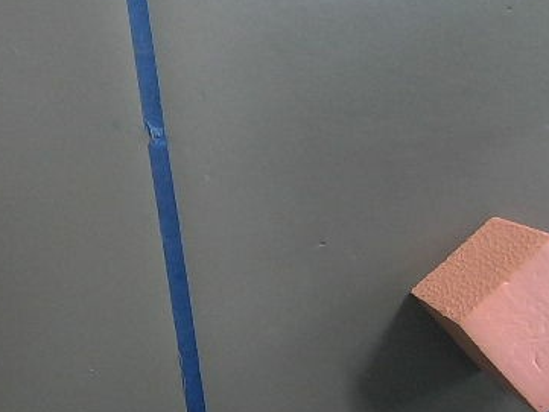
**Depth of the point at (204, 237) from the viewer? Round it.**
36 cm

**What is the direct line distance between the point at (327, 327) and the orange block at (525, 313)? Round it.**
10 cm

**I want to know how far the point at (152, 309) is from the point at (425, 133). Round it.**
17 cm

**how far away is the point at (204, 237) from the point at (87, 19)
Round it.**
12 cm

